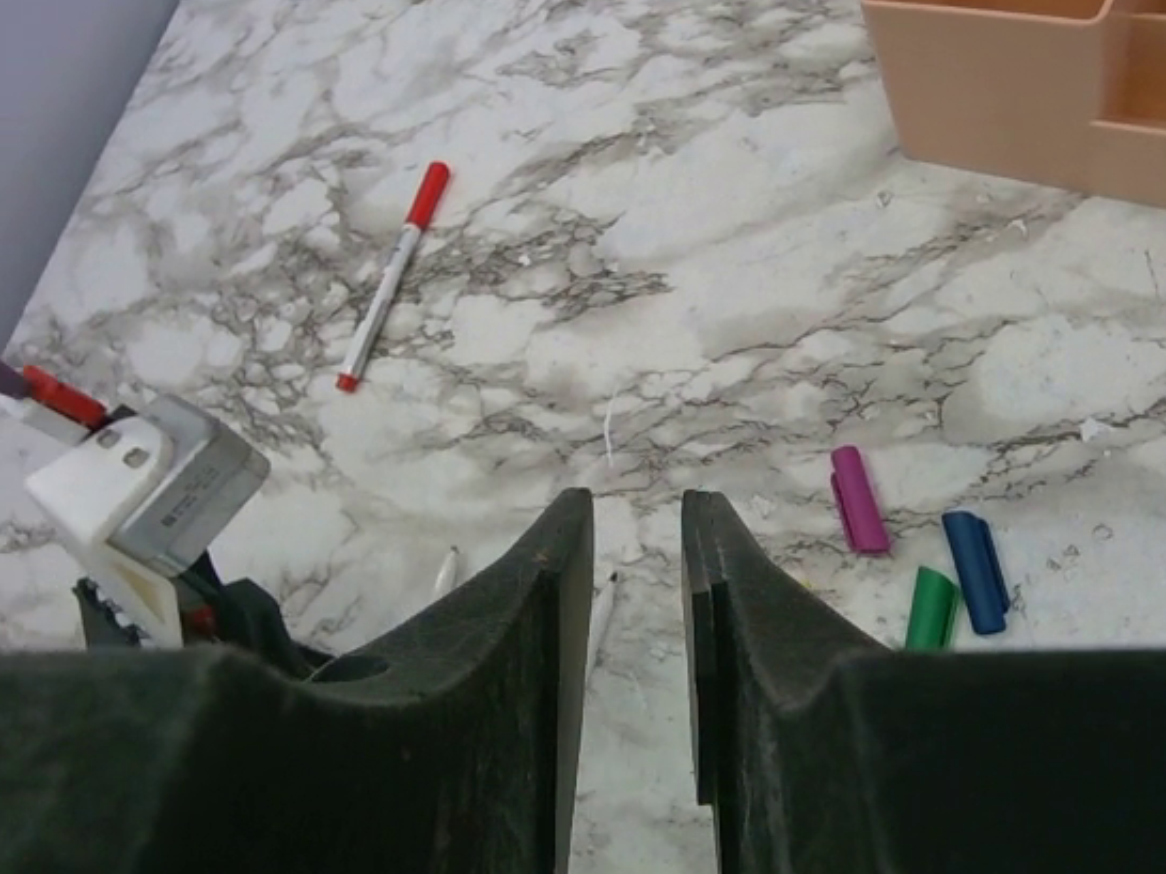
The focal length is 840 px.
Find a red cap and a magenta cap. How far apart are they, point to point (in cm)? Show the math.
Red cap: at (438, 174), depth ~ 47.8 cm
Magenta cap: at (865, 528), depth ~ 30.0 cm
Gap in the image plane ~ 26.8 cm
Depth gap = 47.8 - 30.0 = 17.8 cm
Total distance = sqrt(gap in the image plane**2 + depth gap**2) = sqrt(26.8**2 + 17.8**2) = 32.2 cm
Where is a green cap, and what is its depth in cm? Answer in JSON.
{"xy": [936, 601], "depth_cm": 28.1}
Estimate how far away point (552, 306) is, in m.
0.416
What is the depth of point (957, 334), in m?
0.326
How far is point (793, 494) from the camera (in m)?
0.327
